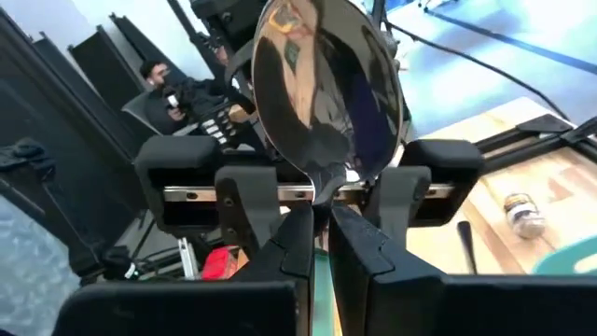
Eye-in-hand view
Prompt: Please determine how far apart point x=559, y=193 and point x=577, y=27 are. Measure in cm.
Response: 289.4 centimeters.

Prompt: Please determine how far apart point x=100, y=256 and point x=83, y=43 are. Measure in cm.
Response: 323.7 centimeters.

Prompt: Please determine how far apart point x=34, y=115 and point x=263, y=164 are. Measure in cm.
Response: 303.6 centimeters.

Prompt: Tell me the distance from the viewpoint to point x=34, y=115. Measure in cm.
Response: 236.9 centimeters.

Prompt: nearer the camera? point x=100, y=256 or point x=263, y=164
Response: Point x=263, y=164.

Prompt: Estimate how far from the lens point x=419, y=169 is. Measure in cm.
Response: 15.3 centimeters.

Prompt: Of point x=559, y=193 and point x=83, y=43, which has the smaller depth?
Response: Point x=559, y=193.

Prompt: If I'm looking through this camera, how far away is point x=577, y=27 in cm?
Response: 239.3 centimeters.

